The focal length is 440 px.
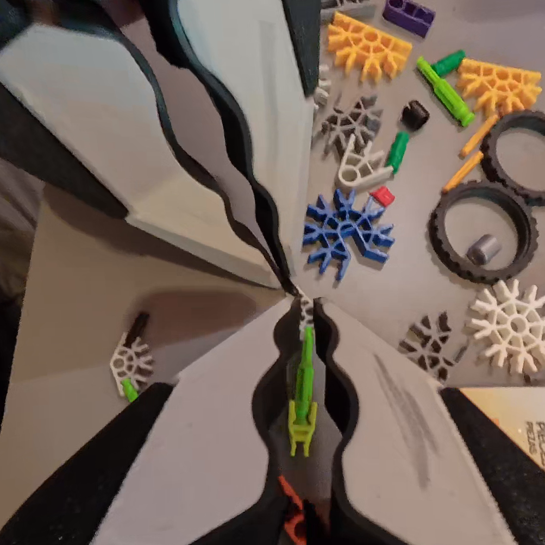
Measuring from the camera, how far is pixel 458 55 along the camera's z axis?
21.2cm

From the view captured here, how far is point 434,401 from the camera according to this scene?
86 mm

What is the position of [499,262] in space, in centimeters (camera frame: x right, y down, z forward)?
(9.7, -0.2, 18.1)

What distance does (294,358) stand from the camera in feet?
0.52

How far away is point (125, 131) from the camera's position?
11.5 centimetres

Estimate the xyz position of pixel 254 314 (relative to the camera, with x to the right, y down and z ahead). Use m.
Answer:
(-0.006, 0.019, 0.170)

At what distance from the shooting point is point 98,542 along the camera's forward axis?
6.1 cm

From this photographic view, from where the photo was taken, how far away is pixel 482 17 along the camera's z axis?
23.0 cm

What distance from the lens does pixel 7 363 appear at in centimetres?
20.8

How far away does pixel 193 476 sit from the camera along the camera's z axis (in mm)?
71

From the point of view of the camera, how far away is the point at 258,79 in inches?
4.79

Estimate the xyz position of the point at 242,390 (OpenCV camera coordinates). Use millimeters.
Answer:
(-6, 27, 92)
